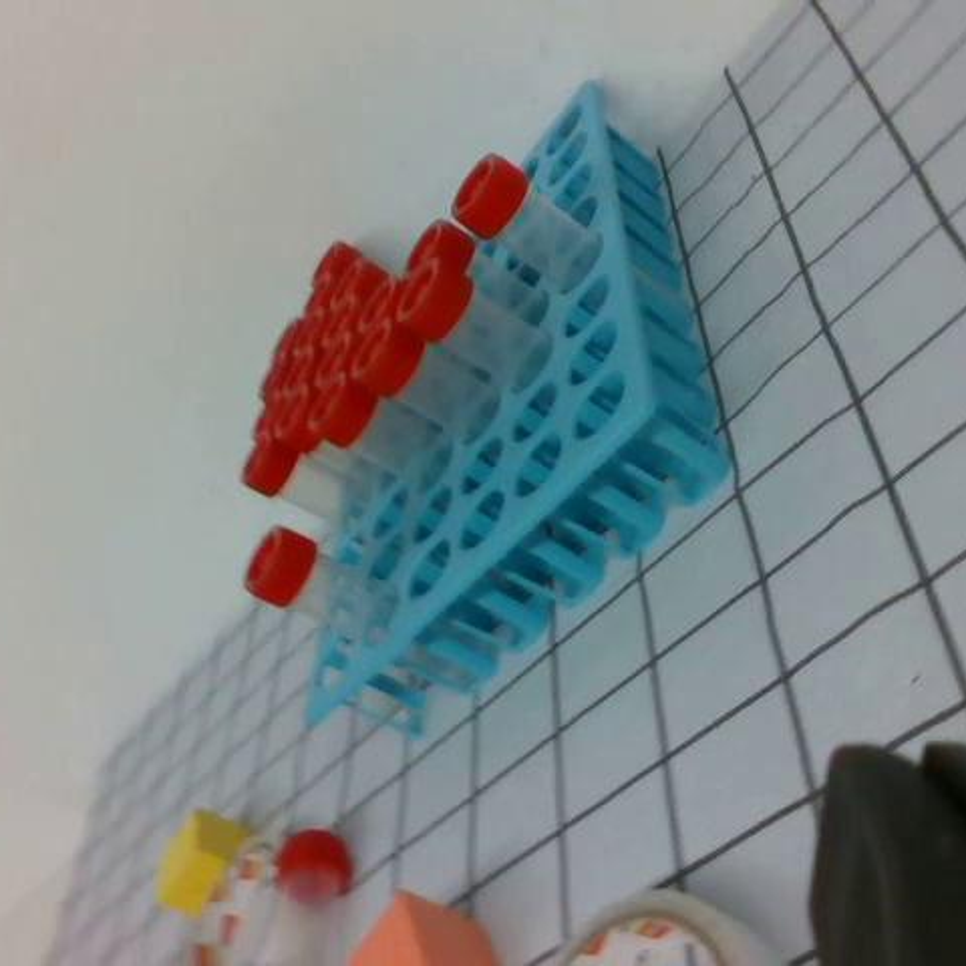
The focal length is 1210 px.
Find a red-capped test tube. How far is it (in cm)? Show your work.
Location: (500, 206)
Opposite edges: (465, 179), (592, 264)
Span in pixels = √((592 − 465)² + (264 − 179)²) = 153 px
Physical span ≈ 5.8 cm
Distance = focal length × physical span ÷ span in pixels = 1210 × 5.8 ÷ 153 = 45.9 cm
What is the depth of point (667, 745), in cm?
35.8
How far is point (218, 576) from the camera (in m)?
0.77
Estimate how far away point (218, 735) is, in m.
0.71
